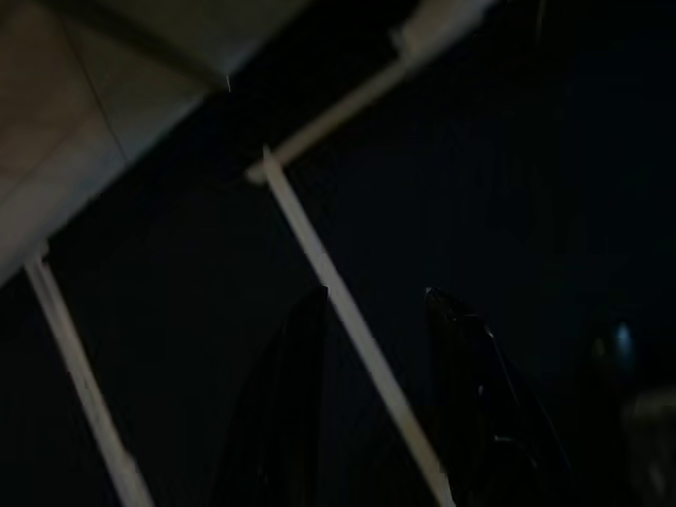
How far is the spot at [113, 275] from the spot at [397, 476]?
(a) 71.2 cm (b) 33.8 cm (c) 16.0 cm
Answer: a
what depth is the spot at [410, 445] at
(a) 210.3 cm (b) 69.8 cm (c) 121.1 cm
Answer: b
Of the two, the spot at [158, 332] and the spot at [397, 476], which is closest to the camera?
(a) the spot at [158, 332] (b) the spot at [397, 476]
Answer: b
Please determine how far apart the spot at [158, 332] and the spot at [410, 445] are.
(a) 25.9 cm (b) 12.3 cm (c) 5.8 cm (d) 54.6 cm
Answer: d
What distance is the spot at [249, 233] from the camera at?
(a) 42.9 cm (b) 80.8 cm
Answer: b
Does the camera see the spot at [351, 89] from a shorter distance than the spot at [124, 70]?
(a) No (b) Yes
Answer: b
camera to the spot at [113, 275] distance pls
(a) 190.7 cm (b) 94.3 cm
Answer: b
